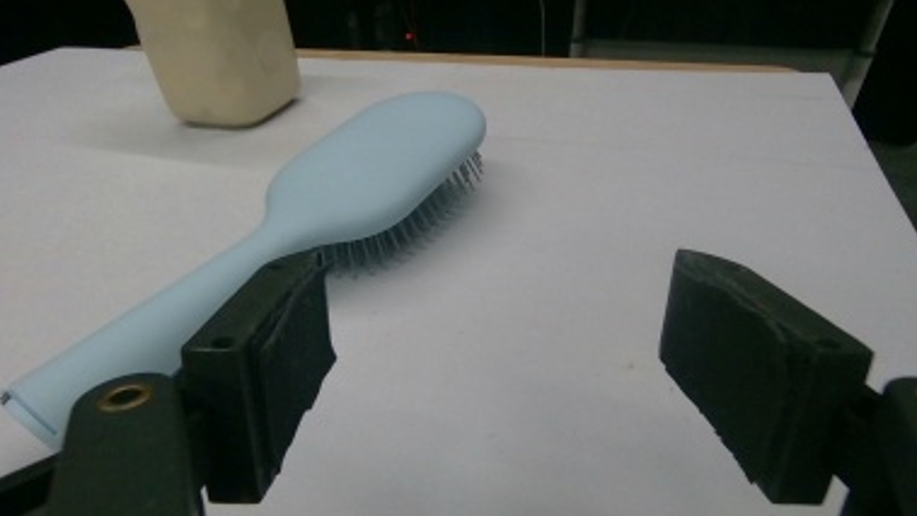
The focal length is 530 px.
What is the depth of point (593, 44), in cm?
150.4
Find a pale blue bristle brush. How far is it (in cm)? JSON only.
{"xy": [347, 192], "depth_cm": 21.0}
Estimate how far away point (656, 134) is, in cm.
32.2
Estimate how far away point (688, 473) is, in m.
0.147
